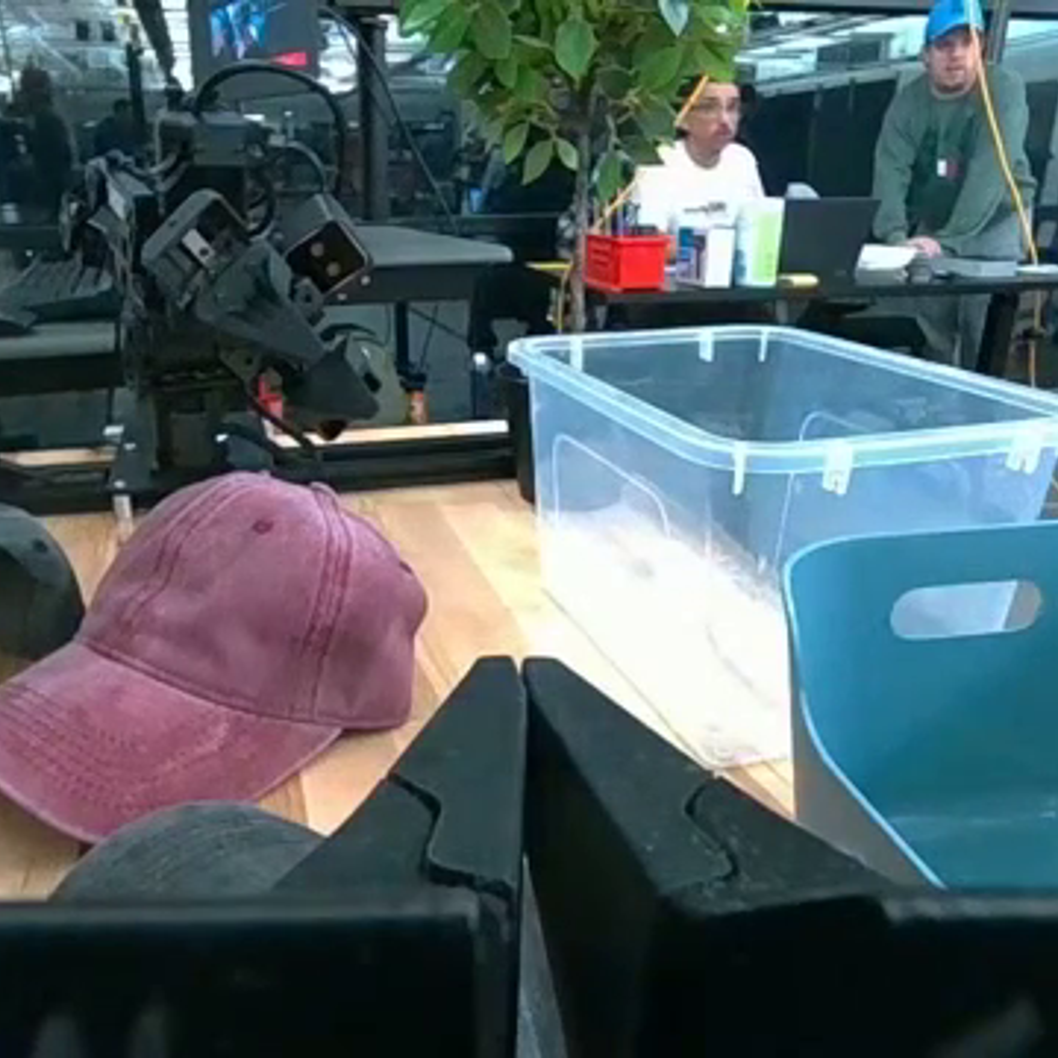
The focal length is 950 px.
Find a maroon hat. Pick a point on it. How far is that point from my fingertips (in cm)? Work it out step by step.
Where the fingertips would meet: at (531, 690), depth ≈ 10.9 cm
Maroon hat: at (236, 656), depth ≈ 40.7 cm
Forward = object depth − fingertip depth = 40.7 − 10.9 = 29.8 cm
Right of the fingertips ≈ -9.7 cm
Down from the fingertips ≈ 3.6 cm
Total distance = √(forward² + right² + down²) = √(29.8² + (-9.7)² + 3.6²) = 31.5 cm
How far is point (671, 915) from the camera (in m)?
0.06
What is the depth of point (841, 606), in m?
0.34
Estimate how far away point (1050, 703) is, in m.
0.36
